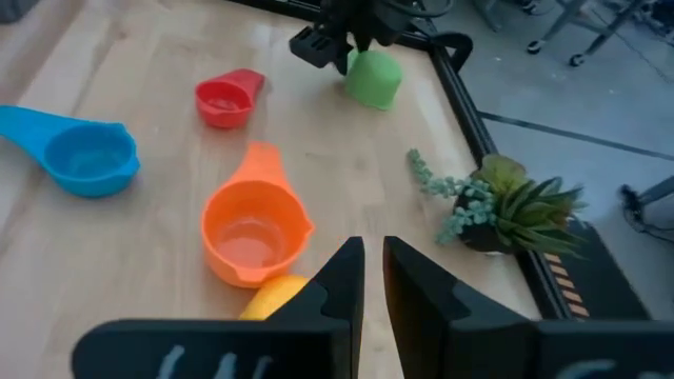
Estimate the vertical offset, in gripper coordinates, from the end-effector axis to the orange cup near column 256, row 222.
81 mm down

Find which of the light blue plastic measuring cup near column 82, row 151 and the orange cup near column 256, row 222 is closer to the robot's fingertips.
The orange cup

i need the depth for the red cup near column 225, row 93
382 mm

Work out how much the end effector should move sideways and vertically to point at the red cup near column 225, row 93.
138 mm left, 25 mm up

